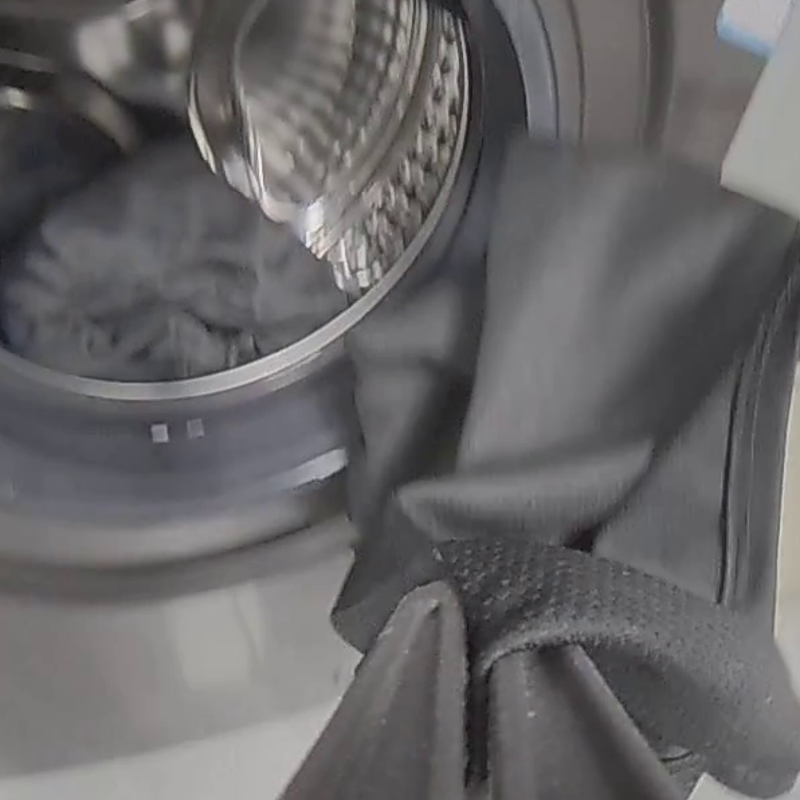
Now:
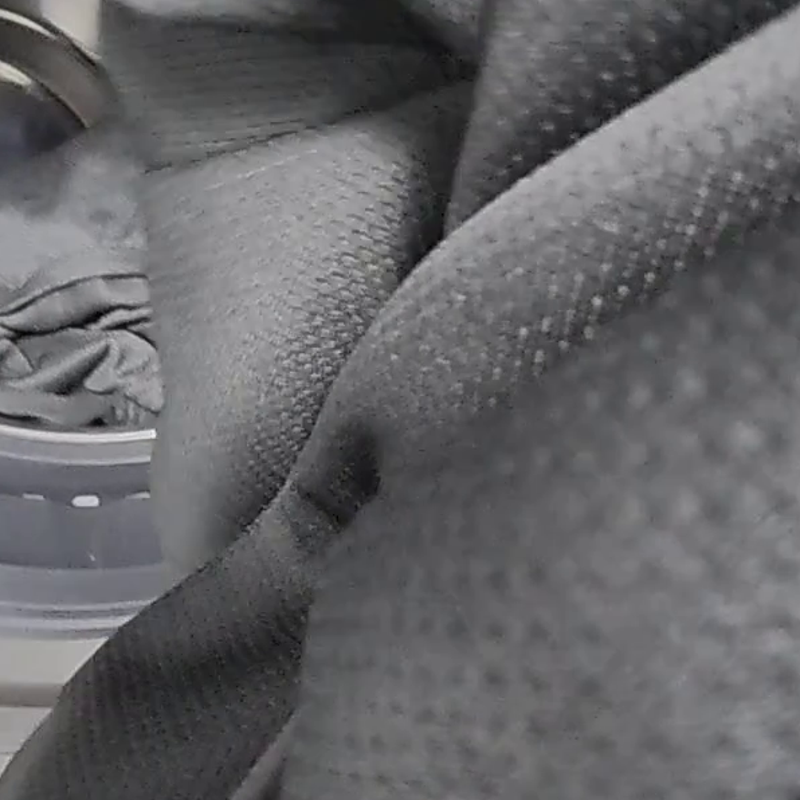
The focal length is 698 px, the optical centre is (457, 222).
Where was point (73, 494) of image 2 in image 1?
[150, 425]
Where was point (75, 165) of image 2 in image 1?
[129, 191]
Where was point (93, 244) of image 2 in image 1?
[151, 254]
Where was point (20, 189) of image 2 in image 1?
[90, 212]
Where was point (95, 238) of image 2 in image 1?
[153, 249]
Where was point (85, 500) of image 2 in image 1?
[159, 430]
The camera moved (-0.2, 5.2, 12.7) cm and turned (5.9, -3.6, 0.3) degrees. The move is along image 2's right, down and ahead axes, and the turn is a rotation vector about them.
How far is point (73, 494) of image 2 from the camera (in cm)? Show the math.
Same point in image 1: (150, 425)
Lens distortion: too large to triangulate
Depth ≈ 21.7 cm
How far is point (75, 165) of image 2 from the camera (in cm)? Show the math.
Same point in image 1: (129, 191)
Lens distortion: too large to triangulate
Depth ≈ 30.4 cm
